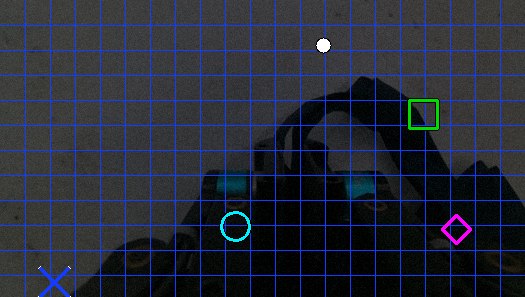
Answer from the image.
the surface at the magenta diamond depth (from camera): 9.4 cm
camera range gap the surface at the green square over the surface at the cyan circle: 6.7 cm
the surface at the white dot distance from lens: 13.3 cm
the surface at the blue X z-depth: 11.0 cm
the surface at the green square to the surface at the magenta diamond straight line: 5.9 cm
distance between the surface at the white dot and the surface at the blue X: 16.0 cm
